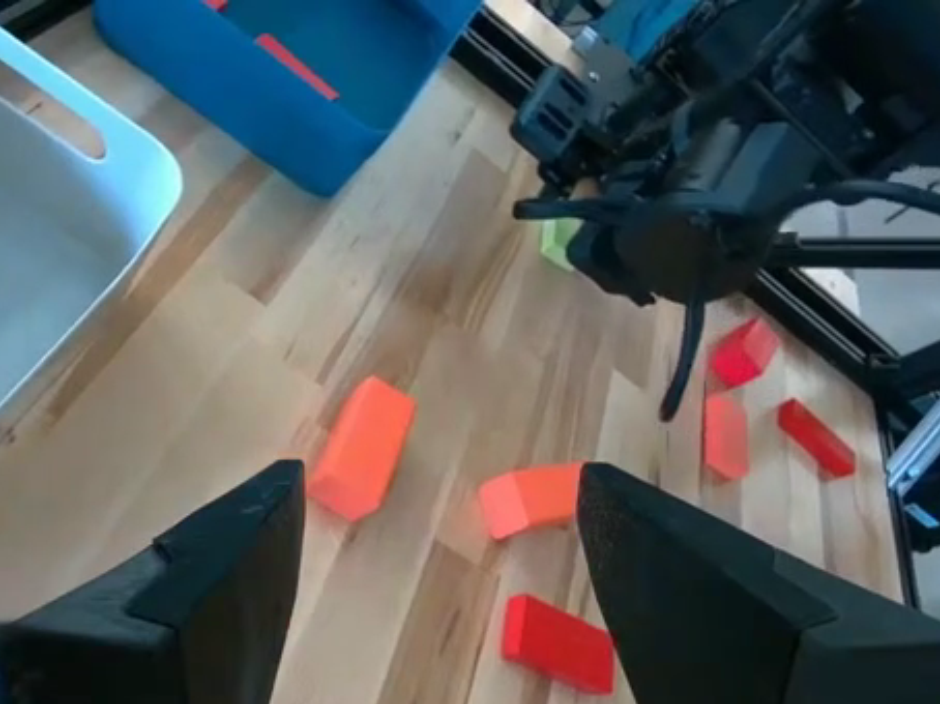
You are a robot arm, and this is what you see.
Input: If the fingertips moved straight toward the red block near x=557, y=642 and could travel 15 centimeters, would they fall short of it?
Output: yes
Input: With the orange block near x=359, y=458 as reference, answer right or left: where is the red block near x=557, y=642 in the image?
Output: right
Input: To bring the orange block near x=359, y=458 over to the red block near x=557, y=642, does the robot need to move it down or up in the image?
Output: down
